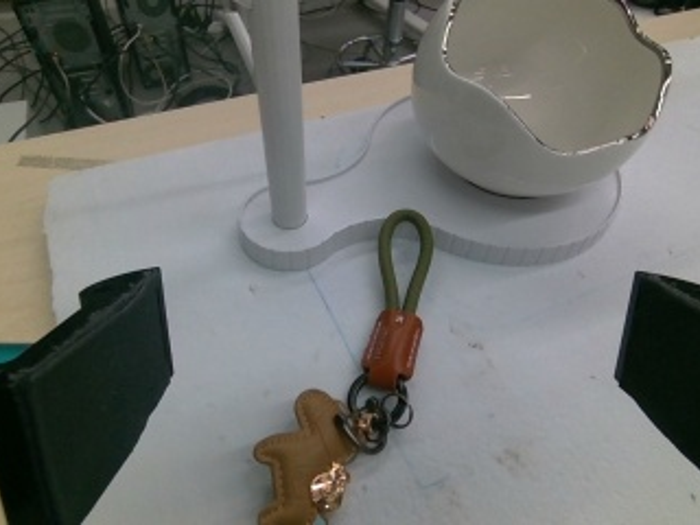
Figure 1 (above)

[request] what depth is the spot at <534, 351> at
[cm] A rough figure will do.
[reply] 24 cm
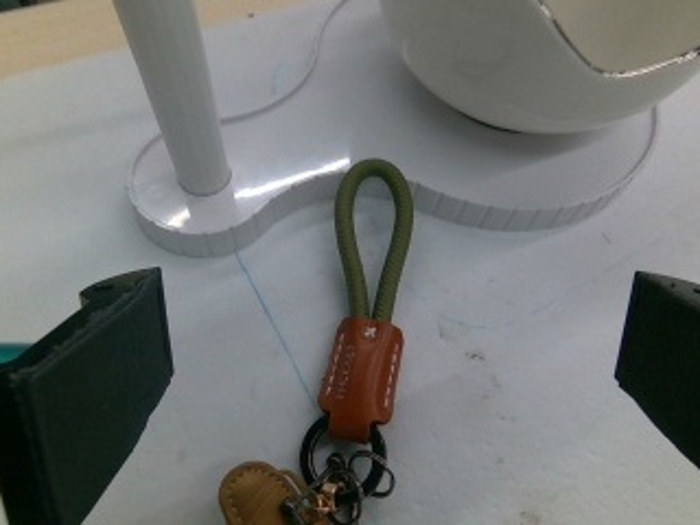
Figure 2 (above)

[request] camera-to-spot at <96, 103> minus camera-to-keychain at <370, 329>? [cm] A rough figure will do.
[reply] 5 cm
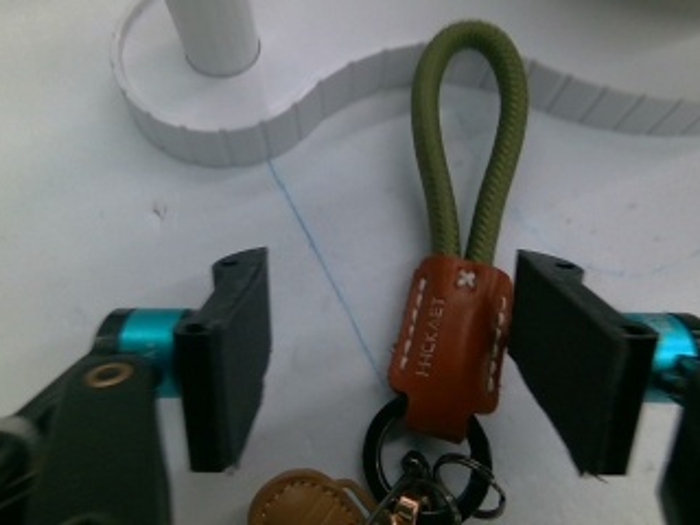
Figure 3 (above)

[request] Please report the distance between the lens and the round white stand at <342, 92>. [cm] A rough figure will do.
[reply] 13 cm
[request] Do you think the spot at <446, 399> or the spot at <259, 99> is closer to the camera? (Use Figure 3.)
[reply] The spot at <446, 399>
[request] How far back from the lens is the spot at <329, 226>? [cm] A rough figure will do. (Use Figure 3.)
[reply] 12 cm
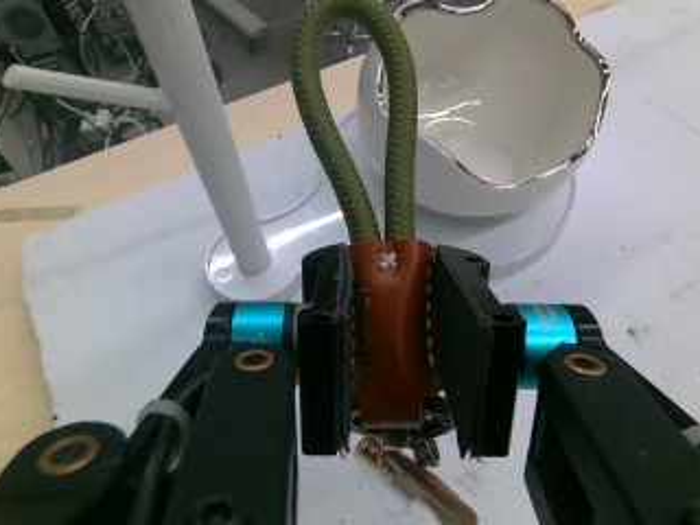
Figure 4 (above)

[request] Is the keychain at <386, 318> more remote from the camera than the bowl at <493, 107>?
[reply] No
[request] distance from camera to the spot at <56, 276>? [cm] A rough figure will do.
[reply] 29 cm
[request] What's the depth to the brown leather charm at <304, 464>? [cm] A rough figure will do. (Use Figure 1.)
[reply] 18 cm
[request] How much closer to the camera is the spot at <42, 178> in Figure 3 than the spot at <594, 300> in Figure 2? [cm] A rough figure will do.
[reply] 6 cm
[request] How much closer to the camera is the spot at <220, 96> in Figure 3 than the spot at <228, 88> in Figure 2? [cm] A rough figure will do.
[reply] 9 cm
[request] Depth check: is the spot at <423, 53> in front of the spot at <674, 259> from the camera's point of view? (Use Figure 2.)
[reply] Yes
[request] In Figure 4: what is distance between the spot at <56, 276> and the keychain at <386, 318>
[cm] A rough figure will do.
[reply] 28 cm
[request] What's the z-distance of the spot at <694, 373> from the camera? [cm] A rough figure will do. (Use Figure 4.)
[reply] 25 cm
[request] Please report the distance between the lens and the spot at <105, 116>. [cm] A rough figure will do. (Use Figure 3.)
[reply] 13 cm
